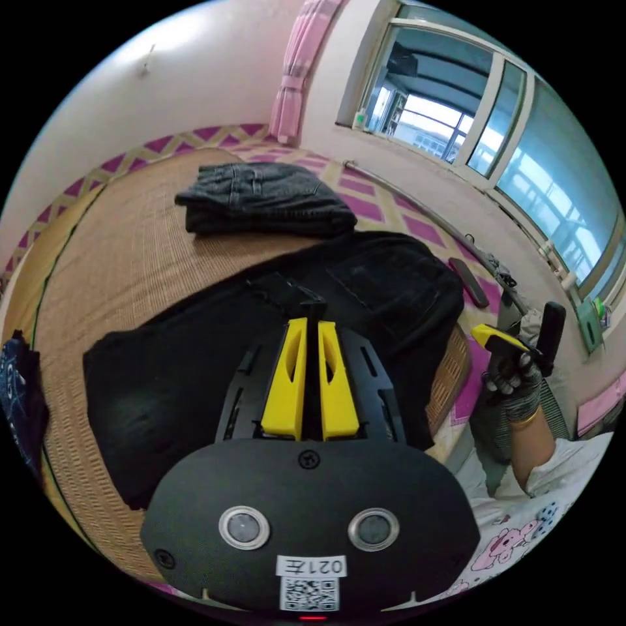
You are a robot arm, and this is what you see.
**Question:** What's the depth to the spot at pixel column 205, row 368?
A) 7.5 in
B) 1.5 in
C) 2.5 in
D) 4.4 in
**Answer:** A) 7.5 in

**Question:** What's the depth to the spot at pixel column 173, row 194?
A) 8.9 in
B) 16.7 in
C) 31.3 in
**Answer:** B) 16.7 in

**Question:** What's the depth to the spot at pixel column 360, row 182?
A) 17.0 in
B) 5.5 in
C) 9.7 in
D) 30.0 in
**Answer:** D) 30.0 in

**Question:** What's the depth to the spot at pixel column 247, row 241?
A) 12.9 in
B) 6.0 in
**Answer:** A) 12.9 in

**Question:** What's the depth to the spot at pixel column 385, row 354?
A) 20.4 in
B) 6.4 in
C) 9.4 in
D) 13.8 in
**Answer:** C) 9.4 in

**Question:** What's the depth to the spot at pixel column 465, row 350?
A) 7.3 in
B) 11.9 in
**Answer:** B) 11.9 in

